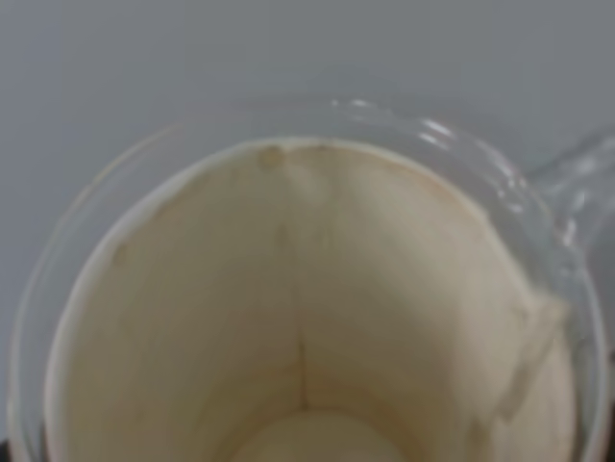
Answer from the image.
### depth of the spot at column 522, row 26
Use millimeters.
254 mm.

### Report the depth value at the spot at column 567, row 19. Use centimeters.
25.7 cm.

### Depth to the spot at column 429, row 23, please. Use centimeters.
24.9 cm.

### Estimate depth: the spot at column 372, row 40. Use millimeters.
249 mm.

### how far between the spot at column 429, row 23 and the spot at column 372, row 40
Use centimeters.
2.5 cm.

